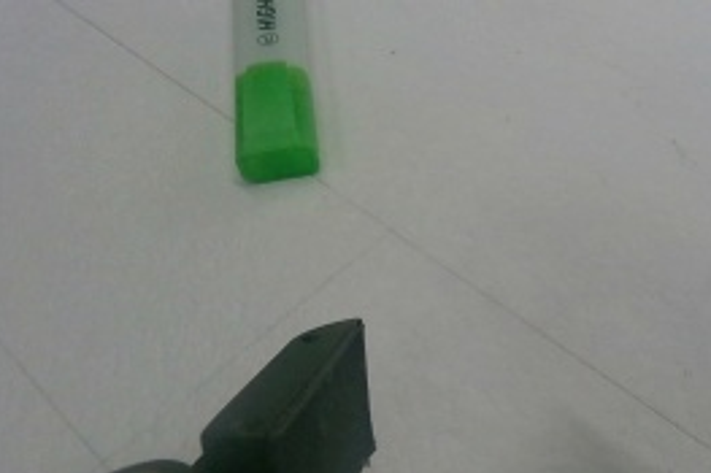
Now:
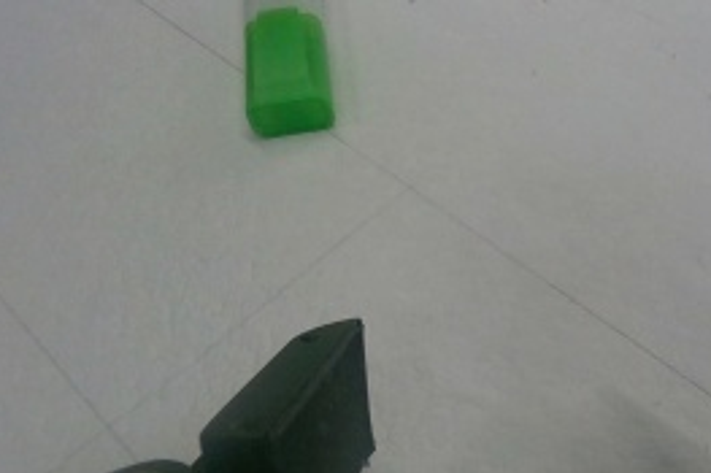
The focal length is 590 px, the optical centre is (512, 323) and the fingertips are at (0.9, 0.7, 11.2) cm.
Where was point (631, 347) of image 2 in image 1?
[598, 379]
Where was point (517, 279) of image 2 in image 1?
[492, 316]
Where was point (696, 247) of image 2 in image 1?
[659, 283]
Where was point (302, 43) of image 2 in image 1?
[289, 94]
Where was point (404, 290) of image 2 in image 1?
[385, 328]
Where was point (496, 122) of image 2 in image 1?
[472, 167]
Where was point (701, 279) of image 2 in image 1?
[664, 314]
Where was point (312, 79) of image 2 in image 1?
[298, 129]
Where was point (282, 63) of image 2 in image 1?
[270, 113]
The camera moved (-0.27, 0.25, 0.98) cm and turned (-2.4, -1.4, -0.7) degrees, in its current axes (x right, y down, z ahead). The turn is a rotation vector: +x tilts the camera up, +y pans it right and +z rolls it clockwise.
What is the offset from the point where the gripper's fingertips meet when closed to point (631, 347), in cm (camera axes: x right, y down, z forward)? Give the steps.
Same point in image 1: (598, 379)
Lens distortion: small
Corrected for the turn = (598, 379) rotated by (2.4, 1.4, 0.7) degrees = (612, 355)
Parallax in x = 612 - 631 = -19 px
Pixels from centre = 612 - 512 = 100 px
Depth = (focal length × move right - pixels from centre × move ahead) / parallax = (590 × (-0.27) - 100 × 0.98) / (-19) = (-159.3 - 98) / (-19) = -257.3 / (-19) = 13.5 cm
Right of the camera = (x - centre x) × depth / focal length = (631 - 512) × 13.5 / 590 = 2.7 cm
Down from the camera = (y - centre y) × depth / focal length = (347 - 323) × 13.5 / 590 = 0.5 cm
Offset = (right, down, depth) - fingertips = (2.7, 0.5, 13.5) - (0.9, 0.7, 11.2) = (1.8, -0.2, 2.3) cm
Would closing now pinch that exact spot? no
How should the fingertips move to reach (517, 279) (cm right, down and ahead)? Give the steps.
Same point in image 1: (492, 316)
Lens distortion: small
Corrected for the turn = (492, 316) rotated by (2.4, 1.4, 0.7) degrees = (507, 291)
Parallax in y = 291 - 279 = 12 px
Pixels from centre = 291 - 323 = -32 px
Depth = (focal length × move down - pixels from centre × move ahead) / parallax = (590 × 0.25 - (-32) × 0.98) / 12 = (147.5 - (-31.36)) / 12 = 178.86 / 12 = 14.9 cm
Right of the camera = (x - centre x) × depth / focal length = (517 - 512) × 14.9 / 590 = 0.1 cm
Down from the camera = (y - centre y) × depth / focal length = (279 - 323) × 14.9 / 590 = -1.1 cm
Offset = (right, down, depth) - fingertips = (0.1, -1.1, 14.9) - (0.9, 0.7, 11.2) = (-0.8, -1.8, 3.7) cm
Would closing now pinch that exact spot? no
